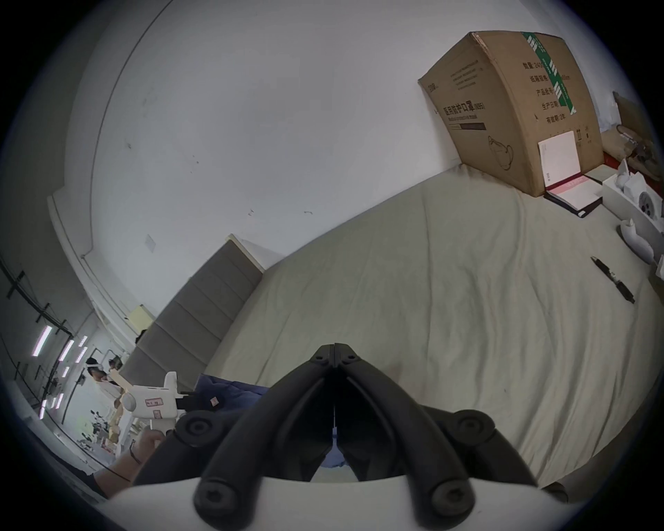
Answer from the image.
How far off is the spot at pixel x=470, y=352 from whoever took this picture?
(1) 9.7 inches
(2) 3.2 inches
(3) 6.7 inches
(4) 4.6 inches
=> (1) 9.7 inches
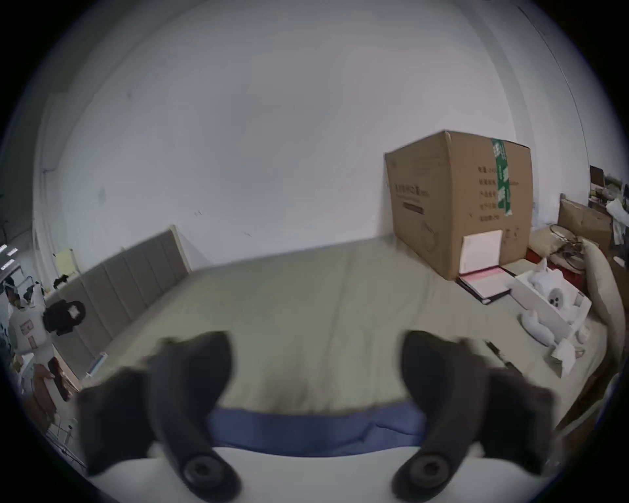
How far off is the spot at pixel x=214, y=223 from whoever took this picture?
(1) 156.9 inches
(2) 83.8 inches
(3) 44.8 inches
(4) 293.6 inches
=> (3) 44.8 inches
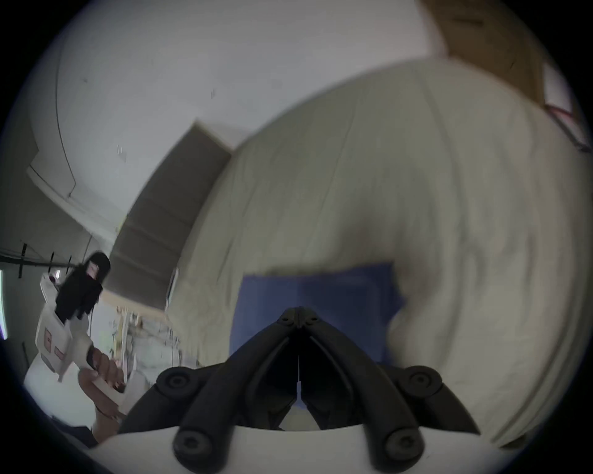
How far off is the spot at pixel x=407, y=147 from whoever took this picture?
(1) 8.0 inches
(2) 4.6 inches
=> (1) 8.0 inches
